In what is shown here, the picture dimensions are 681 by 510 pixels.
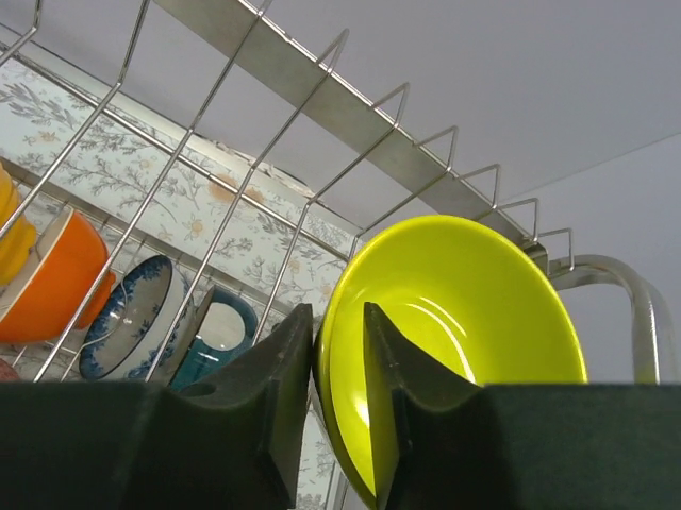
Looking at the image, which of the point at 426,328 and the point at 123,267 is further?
the point at 123,267

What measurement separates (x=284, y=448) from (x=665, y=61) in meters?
0.429

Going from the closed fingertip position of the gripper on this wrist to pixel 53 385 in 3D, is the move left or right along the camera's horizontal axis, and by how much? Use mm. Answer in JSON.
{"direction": "left", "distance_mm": 22}

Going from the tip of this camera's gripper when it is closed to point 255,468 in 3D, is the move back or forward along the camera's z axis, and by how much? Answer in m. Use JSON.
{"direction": "back", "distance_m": 0.090}

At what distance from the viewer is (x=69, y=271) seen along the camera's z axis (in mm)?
300

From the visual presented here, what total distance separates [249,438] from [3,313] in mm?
316

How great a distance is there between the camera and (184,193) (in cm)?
50.6

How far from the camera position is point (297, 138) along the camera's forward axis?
0.542 metres

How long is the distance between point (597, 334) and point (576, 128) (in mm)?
203

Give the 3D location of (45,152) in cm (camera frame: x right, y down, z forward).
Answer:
(-30.9, -11.2, 43.2)

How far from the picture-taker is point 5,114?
42.1 centimetres

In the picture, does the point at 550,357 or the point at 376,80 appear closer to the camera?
the point at 550,357

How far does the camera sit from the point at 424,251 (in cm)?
17.0

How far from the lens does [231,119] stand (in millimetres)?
528

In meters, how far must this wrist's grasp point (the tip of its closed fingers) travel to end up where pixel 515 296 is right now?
0.079

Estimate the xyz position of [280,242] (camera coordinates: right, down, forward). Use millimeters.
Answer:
(-82, -23, 564)

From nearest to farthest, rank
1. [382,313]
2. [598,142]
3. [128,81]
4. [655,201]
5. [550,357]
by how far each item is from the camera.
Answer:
[382,313], [550,357], [655,201], [598,142], [128,81]

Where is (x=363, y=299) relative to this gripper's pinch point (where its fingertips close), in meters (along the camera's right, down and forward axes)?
(0.011, -0.003, 0.022)

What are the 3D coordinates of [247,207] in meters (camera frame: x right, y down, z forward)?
(-0.123, -0.068, 0.550)

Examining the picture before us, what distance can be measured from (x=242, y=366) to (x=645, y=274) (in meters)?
0.397

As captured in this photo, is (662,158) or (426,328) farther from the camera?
(662,158)

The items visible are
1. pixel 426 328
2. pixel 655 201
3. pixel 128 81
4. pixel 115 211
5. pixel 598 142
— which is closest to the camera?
pixel 426 328

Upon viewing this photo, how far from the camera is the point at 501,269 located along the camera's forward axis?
0.172 m

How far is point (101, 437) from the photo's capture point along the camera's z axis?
31 mm

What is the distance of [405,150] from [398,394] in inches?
5.98

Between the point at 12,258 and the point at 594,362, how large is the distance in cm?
48.0

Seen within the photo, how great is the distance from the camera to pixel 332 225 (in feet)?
2.045
